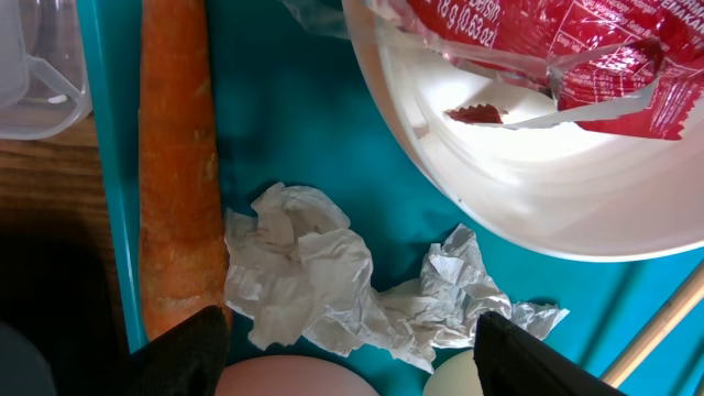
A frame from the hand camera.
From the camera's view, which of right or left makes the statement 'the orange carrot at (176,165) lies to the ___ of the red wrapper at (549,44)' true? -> Left
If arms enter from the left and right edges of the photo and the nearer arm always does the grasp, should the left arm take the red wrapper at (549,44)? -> No
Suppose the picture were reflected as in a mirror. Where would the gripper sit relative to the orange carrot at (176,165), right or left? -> Left
